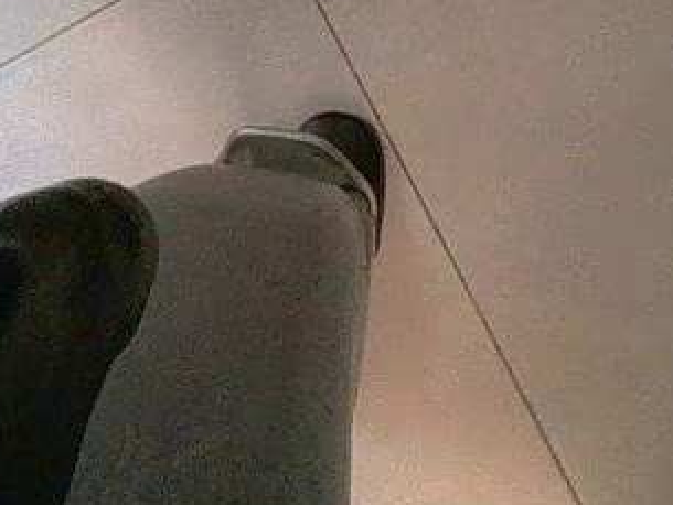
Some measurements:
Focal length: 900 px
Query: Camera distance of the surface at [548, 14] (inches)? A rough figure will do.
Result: About 23 in
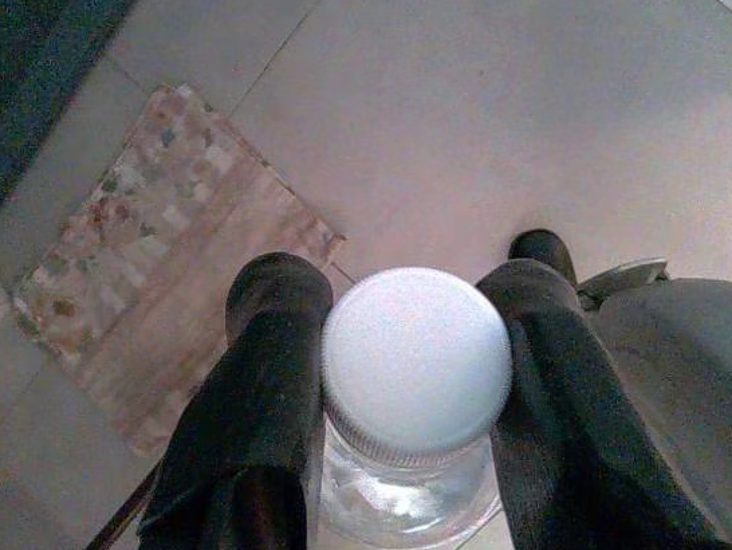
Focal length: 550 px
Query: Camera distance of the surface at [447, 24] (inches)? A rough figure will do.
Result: About 24 in
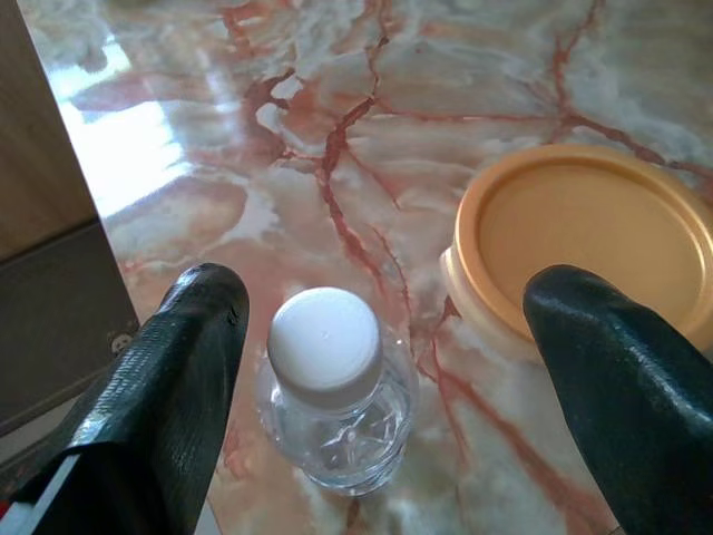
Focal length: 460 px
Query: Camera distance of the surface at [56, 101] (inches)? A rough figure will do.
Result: About 15 in
